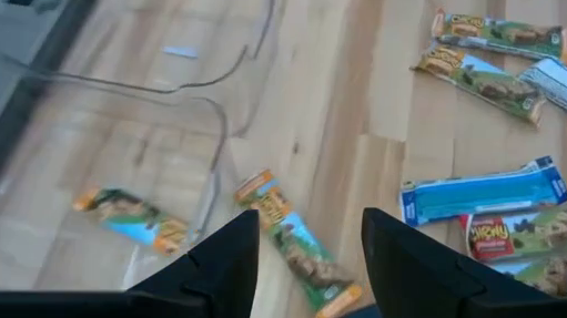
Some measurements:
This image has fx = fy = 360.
The surface at (x=32, y=99) or the surface at (x=338, y=304): which one is nearer the camera?
The surface at (x=338, y=304).
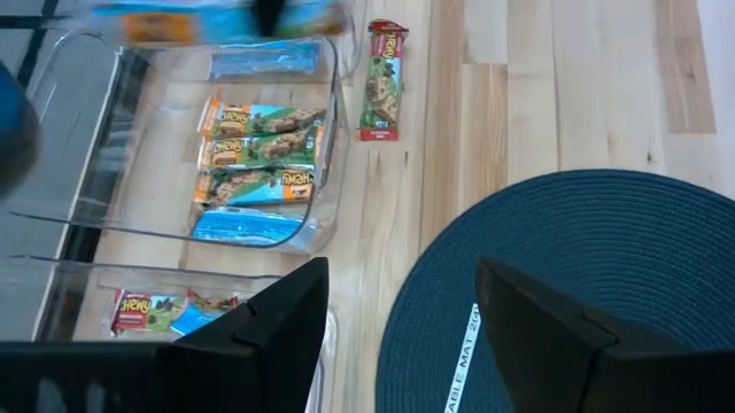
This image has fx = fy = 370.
The surface at (x=360, y=164) or the surface at (x=338, y=391): which one is nearer the camera?
The surface at (x=338, y=391).
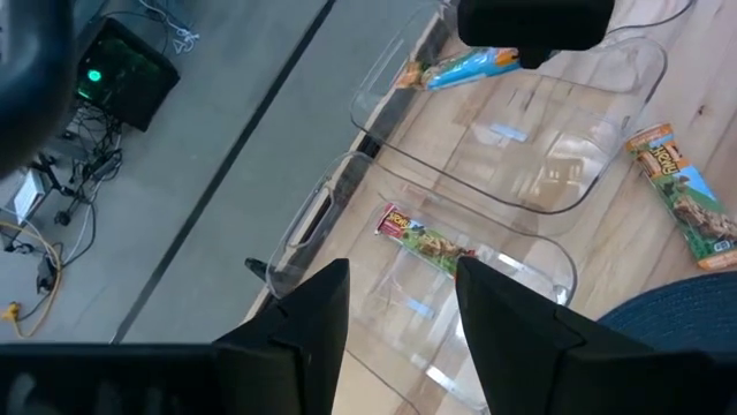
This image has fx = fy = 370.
The surface at (x=313, y=29) or the surface at (x=656, y=297): which one is nearer the camera?
The surface at (x=656, y=297).
